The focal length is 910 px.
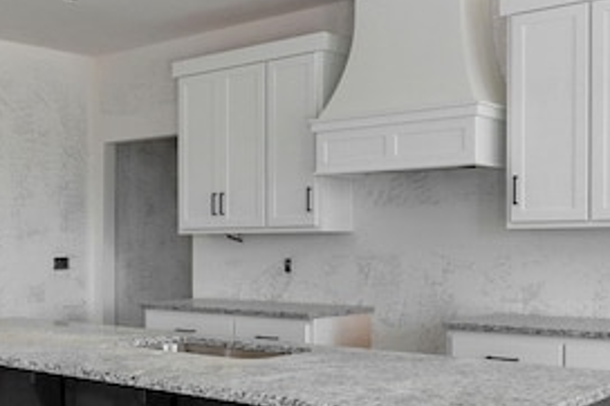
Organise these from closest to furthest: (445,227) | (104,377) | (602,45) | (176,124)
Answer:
(104,377) < (602,45) < (445,227) < (176,124)

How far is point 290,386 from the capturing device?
2.28 m

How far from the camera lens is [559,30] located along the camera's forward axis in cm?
425

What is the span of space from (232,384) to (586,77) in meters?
2.54

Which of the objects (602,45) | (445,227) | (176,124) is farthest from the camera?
(176,124)

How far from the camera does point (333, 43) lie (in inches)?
205

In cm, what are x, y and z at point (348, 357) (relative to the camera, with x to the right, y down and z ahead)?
(13, 49, 287)

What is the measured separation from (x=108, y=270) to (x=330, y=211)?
2.35 meters

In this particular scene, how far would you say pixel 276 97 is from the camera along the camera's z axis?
529 centimetres

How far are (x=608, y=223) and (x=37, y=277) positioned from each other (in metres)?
3.90

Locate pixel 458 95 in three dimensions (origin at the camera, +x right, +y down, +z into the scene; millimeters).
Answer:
(713, -505, 4463)

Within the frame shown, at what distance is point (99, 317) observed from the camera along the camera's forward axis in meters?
6.80

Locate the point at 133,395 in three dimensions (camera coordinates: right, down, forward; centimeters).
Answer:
(-55, 61, 281)

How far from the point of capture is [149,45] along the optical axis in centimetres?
641

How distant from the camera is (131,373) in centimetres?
251

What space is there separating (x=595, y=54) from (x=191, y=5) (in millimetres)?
2328

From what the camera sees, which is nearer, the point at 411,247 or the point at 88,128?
the point at 411,247

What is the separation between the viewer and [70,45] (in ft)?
20.8

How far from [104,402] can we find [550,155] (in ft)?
7.80

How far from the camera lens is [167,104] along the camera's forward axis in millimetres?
6314

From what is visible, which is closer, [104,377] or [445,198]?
[104,377]

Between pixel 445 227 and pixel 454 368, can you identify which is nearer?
pixel 454 368

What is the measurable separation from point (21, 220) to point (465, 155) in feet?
10.8
